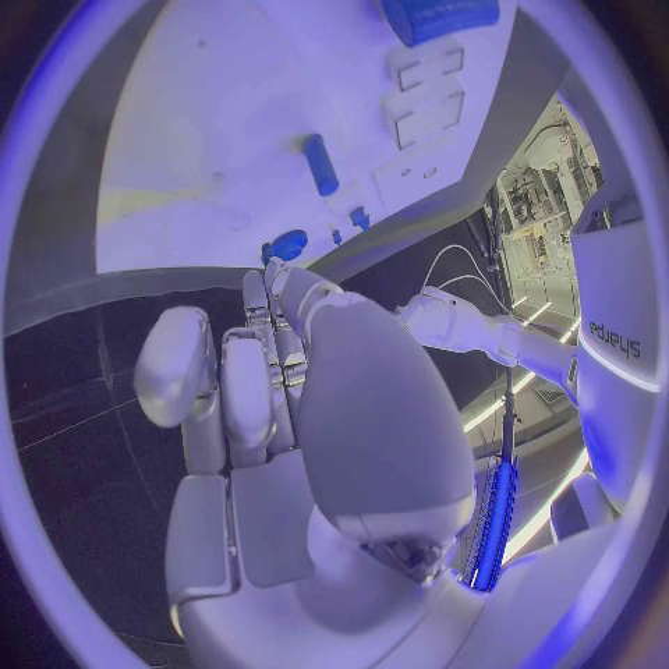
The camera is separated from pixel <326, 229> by 30.1 cm.
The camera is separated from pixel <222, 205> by 15.4 cm.
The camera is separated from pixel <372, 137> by 14.2 cm.
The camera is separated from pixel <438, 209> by 39.5 cm.
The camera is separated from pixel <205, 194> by 13.0 cm.
